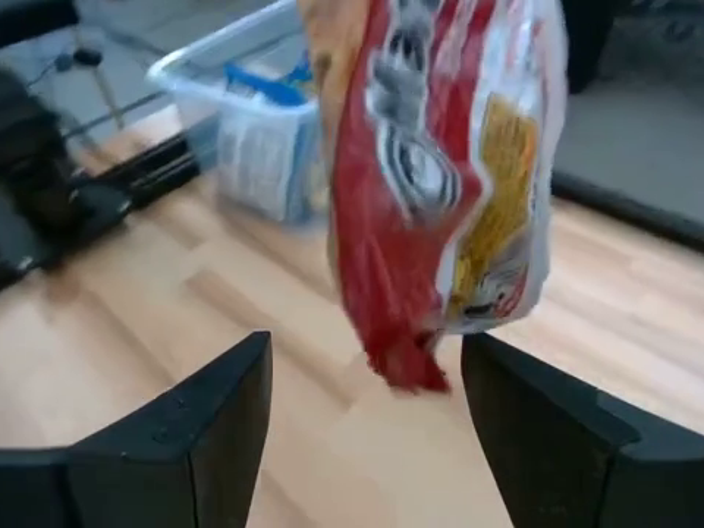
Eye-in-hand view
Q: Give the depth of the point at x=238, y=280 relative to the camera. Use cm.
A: Somewhere near 43.9 centimeters.
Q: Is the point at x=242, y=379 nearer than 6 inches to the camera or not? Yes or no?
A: yes
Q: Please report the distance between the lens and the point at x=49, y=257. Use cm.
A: Roughly 44.2 centimeters from the viewpoint.
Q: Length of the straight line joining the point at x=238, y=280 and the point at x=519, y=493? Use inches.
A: They're about 15.0 inches apart.
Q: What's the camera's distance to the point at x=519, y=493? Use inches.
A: The point at x=519, y=493 sits about 3.3 inches away.
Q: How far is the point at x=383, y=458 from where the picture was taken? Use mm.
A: Approximately 319 millimeters.
